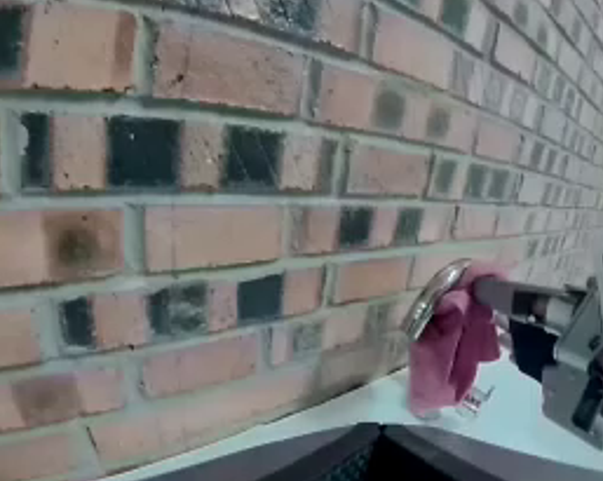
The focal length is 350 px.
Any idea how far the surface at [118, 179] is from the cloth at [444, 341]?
295 mm.
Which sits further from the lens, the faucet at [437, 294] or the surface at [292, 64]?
The faucet at [437, 294].
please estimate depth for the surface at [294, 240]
312 mm.
